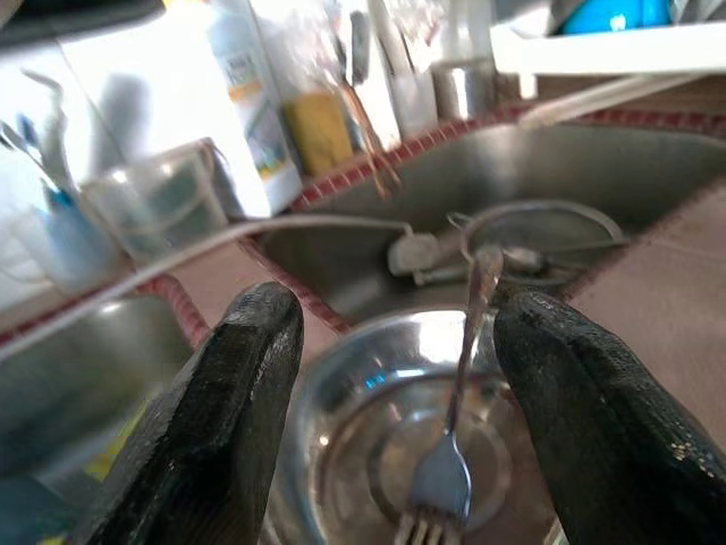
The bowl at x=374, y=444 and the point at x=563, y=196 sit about 49.2 cm from each other.
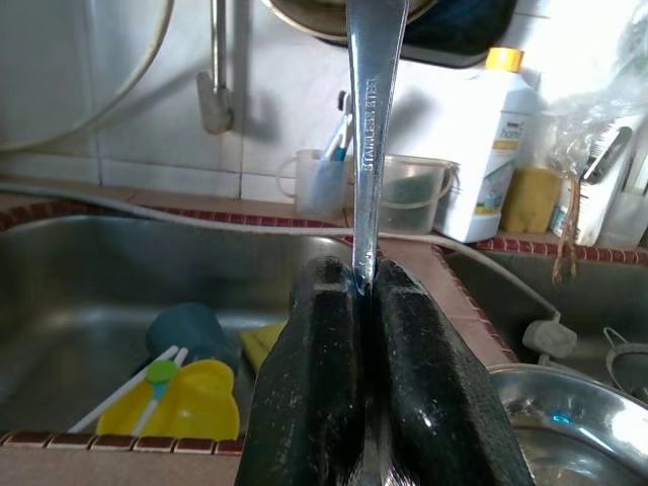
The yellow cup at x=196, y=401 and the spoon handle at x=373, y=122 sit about 33.2 cm from each other.
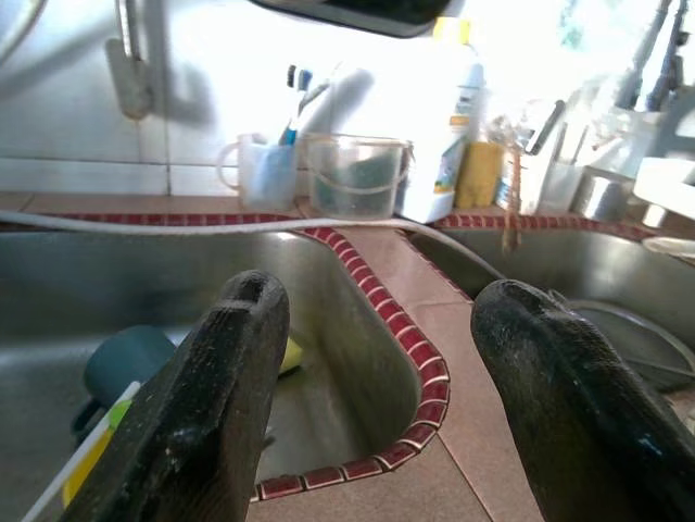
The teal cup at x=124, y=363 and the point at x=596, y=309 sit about 59.7 cm from each other.
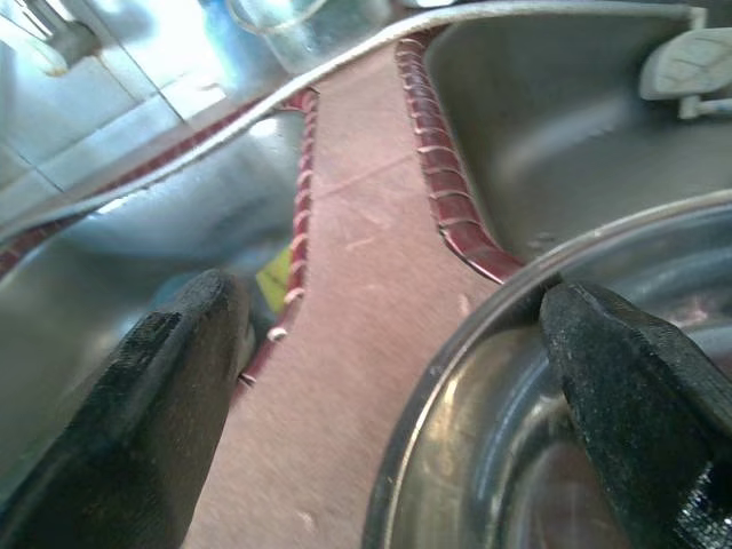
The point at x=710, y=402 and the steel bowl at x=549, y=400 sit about 5.4 cm from each other.
